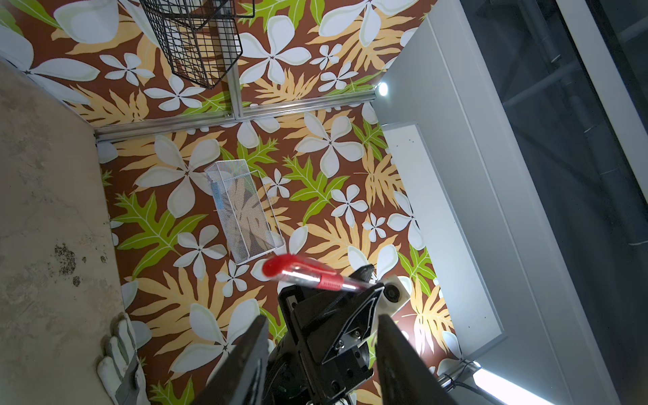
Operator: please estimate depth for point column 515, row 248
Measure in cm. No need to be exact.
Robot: roughly 154 centimeters
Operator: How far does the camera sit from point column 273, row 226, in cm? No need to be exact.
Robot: roughly 75 centimeters
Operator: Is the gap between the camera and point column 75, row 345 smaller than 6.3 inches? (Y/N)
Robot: N
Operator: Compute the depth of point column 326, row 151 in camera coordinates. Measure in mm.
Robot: roughly 859 millimeters
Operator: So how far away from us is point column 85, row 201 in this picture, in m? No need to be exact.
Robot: roughly 0.51 meters
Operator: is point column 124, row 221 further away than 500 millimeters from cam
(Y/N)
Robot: Y
